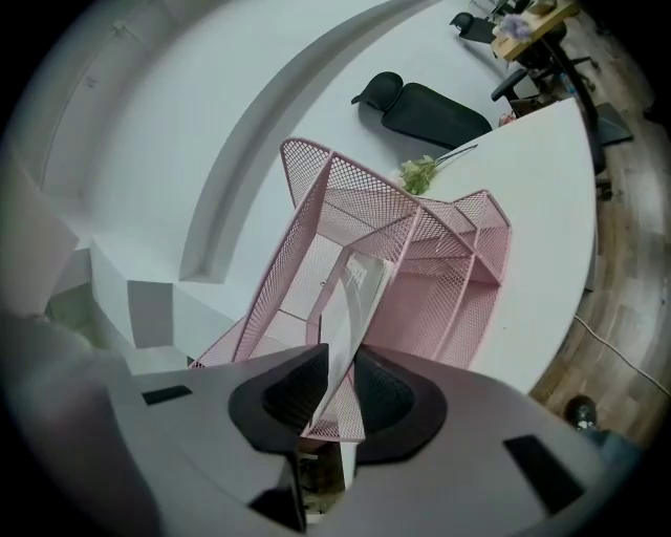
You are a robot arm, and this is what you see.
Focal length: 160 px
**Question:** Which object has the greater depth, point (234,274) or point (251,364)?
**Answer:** point (234,274)

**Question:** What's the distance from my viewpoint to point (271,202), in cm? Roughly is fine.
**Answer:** 65

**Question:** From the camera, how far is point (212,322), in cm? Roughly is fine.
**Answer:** 56

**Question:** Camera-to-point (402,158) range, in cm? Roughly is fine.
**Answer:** 64

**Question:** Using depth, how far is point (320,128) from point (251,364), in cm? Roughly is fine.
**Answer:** 87

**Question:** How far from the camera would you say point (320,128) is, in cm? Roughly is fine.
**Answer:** 59

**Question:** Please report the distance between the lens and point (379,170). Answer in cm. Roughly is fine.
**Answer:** 65

